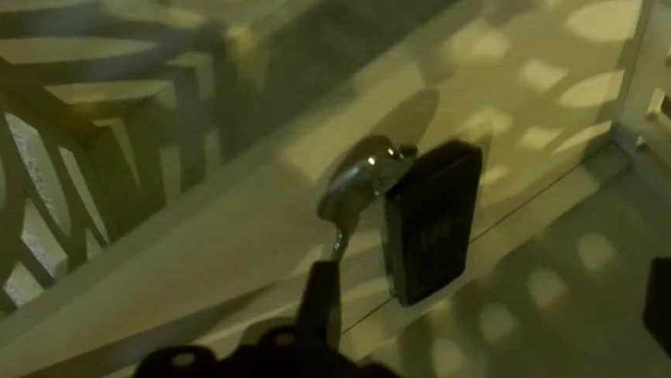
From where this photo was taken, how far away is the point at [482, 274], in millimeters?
416 mm
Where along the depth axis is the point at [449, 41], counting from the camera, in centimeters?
22 cm
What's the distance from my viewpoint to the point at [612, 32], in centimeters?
28 cm
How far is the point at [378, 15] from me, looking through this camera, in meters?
0.57 m
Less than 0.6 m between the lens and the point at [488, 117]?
yes
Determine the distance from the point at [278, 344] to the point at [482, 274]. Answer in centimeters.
33 cm
